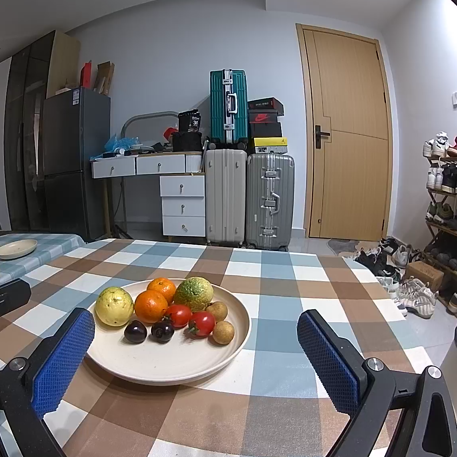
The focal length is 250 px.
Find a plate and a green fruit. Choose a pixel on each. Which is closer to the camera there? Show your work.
Plate: pixel (16, 249), depth ≈ 75.6 cm
Green fruit: pixel (194, 292), depth ≈ 28.5 cm
Comparison: 28.5 < 75.6
Closer: green fruit
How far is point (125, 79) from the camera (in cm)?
197.8
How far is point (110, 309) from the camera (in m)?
0.252
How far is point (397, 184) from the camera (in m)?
1.751
